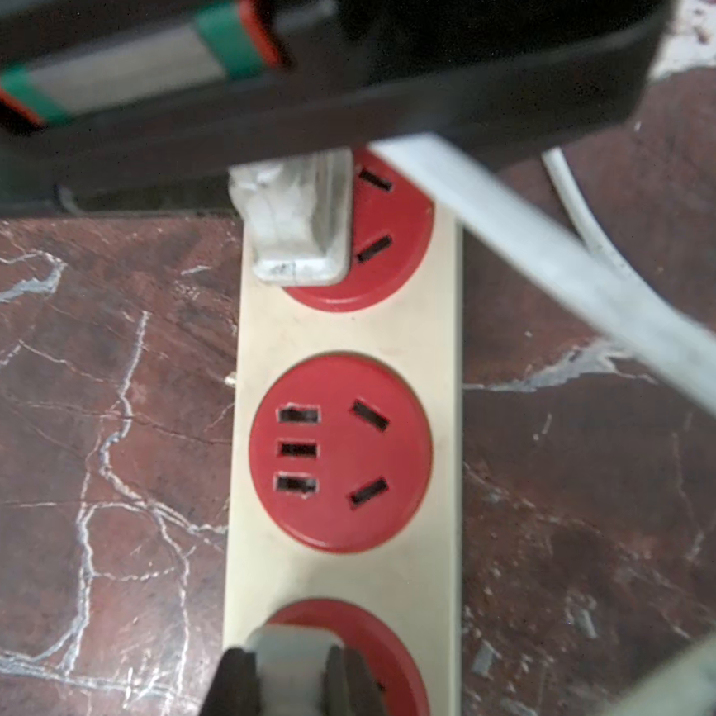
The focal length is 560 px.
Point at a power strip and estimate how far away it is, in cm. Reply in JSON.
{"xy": [399, 578], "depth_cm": 10.8}
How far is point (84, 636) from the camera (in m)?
0.15
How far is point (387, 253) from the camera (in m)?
0.11
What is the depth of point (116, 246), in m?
0.17
